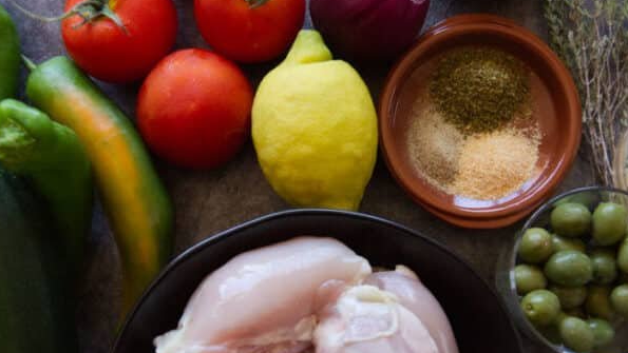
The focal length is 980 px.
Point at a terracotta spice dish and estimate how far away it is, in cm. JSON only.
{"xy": [543, 103], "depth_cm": 56.3}
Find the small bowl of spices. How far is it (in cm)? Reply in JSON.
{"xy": [479, 120], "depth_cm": 55.8}
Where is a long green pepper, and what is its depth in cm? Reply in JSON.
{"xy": [45, 178], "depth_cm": 51.5}
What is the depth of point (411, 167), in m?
0.556
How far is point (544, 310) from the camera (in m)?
0.515
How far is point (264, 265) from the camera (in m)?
0.481
